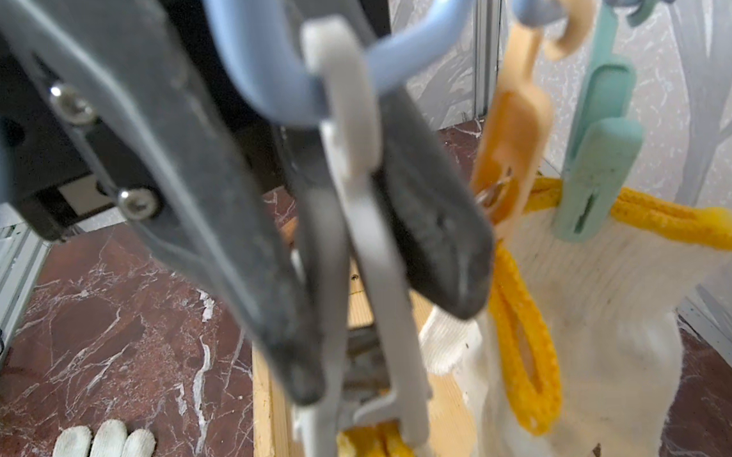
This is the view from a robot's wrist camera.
Out of the spot at pixel 163,379 and the spot at pixel 273,440, which one is the farther away? Answer in a sentence. Of the spot at pixel 163,379 and the spot at pixel 273,440, the more distant from the viewpoint is the spot at pixel 163,379.
Report the depth value at the spot at pixel 136,443. Roughly is fine. Answer in a sentence. From the viewpoint of this photo, the spot at pixel 136,443 is 40 cm away.
What distance separates the spot at pixel 54,343 from the camera? Roughly is fine. Answer in a sentence. Relative to the camera, the spot at pixel 54,343 sits at a depth of 52 cm.
The spot at pixel 142,317 further away than the spot at pixel 683,30? Answer yes or no. yes
The spot at pixel 713,308 and the spot at pixel 54,343: distance? Roughly is fine. Answer in a sentence. The distance separating the spot at pixel 713,308 and the spot at pixel 54,343 is roughly 72 cm.
Taking 64 cm as the threshold, is the spot at pixel 713,308 beyond it from the camera? Answer yes or no. no
distance the spot at pixel 142,317 and the spot at pixel 163,379
Roughly is fine. Answer in a sentence. The direct distance between the spot at pixel 142,317 and the spot at pixel 163,379 works out to 10 cm.
